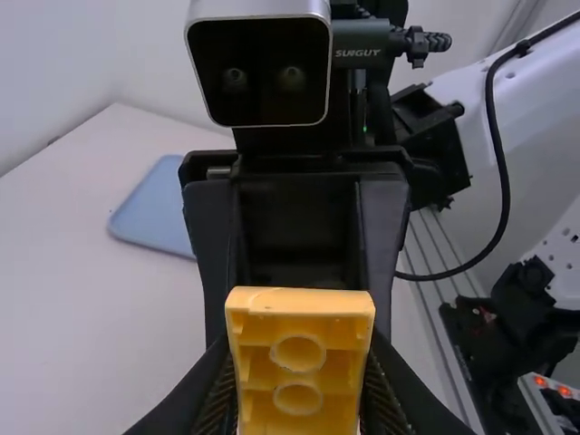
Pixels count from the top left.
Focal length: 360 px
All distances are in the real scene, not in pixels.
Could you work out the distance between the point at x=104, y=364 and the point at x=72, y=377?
28 mm.
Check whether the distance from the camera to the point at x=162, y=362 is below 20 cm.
No.
